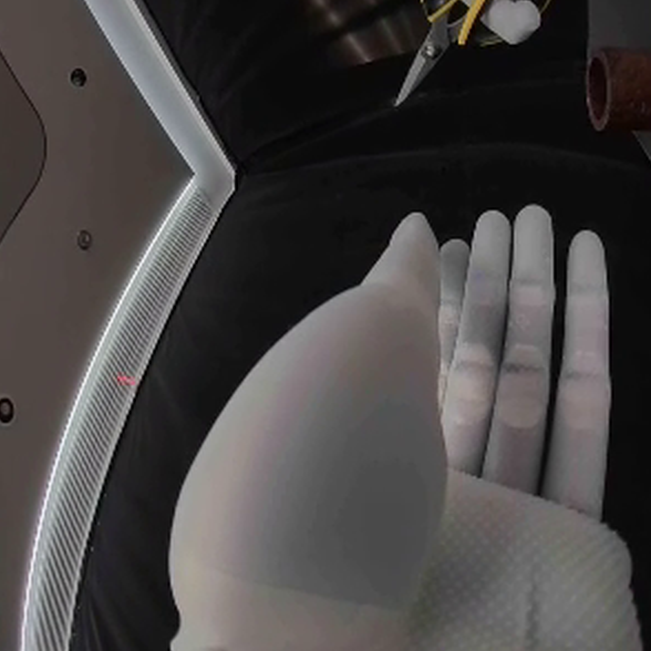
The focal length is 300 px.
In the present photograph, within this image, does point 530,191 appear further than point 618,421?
Yes

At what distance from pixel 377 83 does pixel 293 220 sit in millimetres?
578

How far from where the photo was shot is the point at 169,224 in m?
1.367

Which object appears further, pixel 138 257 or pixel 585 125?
pixel 138 257

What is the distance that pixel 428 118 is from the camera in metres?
0.988

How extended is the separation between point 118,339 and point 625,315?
1.723m

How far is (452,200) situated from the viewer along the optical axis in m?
0.799

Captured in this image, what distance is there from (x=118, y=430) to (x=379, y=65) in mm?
1657

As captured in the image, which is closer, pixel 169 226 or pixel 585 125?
pixel 585 125

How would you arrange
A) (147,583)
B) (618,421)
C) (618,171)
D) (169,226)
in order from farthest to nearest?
1. (169,226)
2. (147,583)
3. (618,171)
4. (618,421)

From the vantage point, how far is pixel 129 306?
1.216 meters

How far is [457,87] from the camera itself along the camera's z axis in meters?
0.929

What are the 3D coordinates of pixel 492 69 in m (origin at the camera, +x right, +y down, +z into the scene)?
(0.584, -0.752, 0.815)

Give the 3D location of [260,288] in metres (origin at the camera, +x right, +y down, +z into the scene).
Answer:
(-0.236, -0.104, 1.063)

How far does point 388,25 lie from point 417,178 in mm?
510

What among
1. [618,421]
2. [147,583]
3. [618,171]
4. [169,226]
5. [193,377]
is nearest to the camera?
[618,421]

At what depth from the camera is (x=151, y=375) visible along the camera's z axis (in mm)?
1218

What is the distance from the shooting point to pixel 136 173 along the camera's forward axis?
3.992 feet

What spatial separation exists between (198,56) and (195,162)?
44.6cm

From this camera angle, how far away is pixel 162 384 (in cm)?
113.9

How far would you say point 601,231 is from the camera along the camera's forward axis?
0.519 m

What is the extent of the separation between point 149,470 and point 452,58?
1.645m

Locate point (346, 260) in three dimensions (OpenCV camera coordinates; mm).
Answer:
(63, -161, 905)
